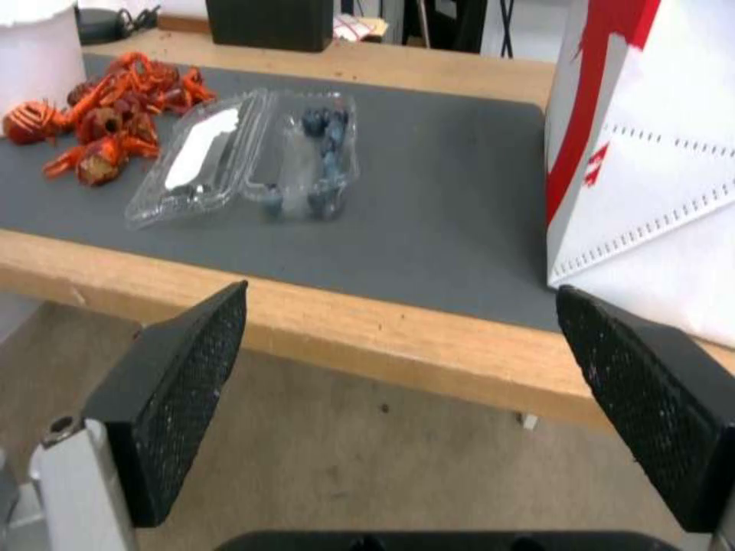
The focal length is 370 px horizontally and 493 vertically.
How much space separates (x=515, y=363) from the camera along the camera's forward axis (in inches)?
9.58

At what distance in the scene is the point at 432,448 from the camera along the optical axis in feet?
3.487

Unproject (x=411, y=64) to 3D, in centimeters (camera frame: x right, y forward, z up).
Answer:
(7.8, 69.6, 29.9)

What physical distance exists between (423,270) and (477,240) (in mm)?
63

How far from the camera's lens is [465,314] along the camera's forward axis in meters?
0.270

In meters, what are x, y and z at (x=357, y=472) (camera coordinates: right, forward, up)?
(-0.034, 1.003, -0.394)

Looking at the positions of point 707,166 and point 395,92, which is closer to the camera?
point 707,166

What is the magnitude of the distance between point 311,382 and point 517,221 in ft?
3.102

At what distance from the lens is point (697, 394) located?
0.071 metres

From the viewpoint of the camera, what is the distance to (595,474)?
104.3 cm

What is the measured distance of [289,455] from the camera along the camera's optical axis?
1.028 metres

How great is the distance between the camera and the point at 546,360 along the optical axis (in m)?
0.246

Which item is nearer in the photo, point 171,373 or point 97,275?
point 171,373

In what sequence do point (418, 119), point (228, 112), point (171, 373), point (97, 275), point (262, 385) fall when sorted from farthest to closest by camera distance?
point (262, 385) → point (418, 119) → point (228, 112) → point (97, 275) → point (171, 373)

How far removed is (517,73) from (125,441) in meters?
0.763

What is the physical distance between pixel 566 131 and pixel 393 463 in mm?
874

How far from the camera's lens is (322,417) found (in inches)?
43.83

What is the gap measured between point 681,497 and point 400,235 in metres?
0.265

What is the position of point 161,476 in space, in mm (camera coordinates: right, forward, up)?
(-42, 74, -30)

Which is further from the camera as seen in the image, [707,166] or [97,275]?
[97,275]

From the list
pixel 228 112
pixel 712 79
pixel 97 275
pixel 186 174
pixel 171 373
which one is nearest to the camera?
pixel 171 373

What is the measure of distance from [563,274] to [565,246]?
0.058ft

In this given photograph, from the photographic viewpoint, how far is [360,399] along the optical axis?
1160 millimetres
